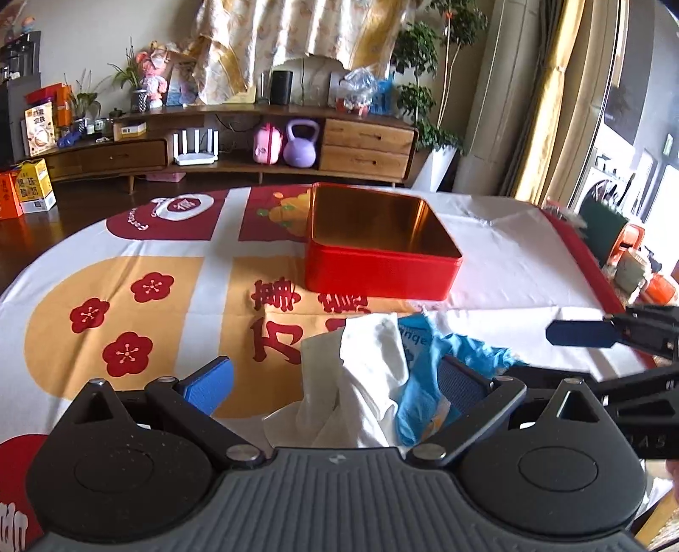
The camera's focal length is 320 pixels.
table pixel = <509, 263>
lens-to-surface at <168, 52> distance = 126.8 centimeters
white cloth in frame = Yes
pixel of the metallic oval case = Not in view
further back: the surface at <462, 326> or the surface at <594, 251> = The surface at <594, 251>
